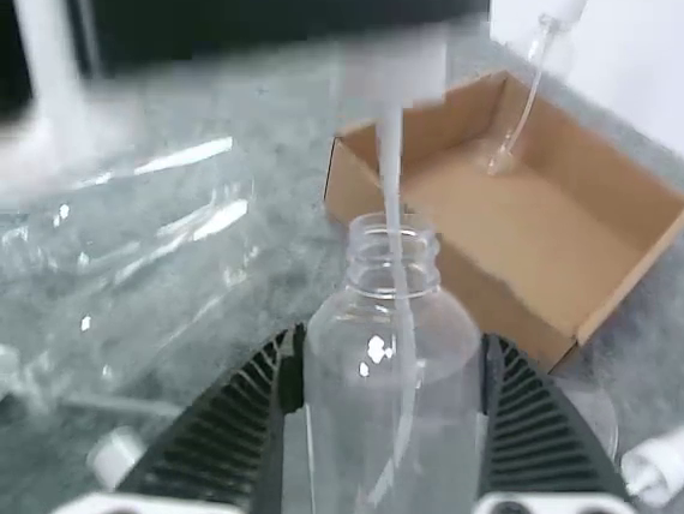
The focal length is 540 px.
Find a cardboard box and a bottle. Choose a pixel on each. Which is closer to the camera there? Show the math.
Cardboard box: pixel (547, 241), depth ≈ 34.9 cm
Bottle: pixel (393, 436), depth ≈ 12.0 cm
Comparison: 12.0 < 34.9
Answer: bottle
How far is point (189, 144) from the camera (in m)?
0.333
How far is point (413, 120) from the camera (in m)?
0.328
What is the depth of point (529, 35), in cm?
32.1
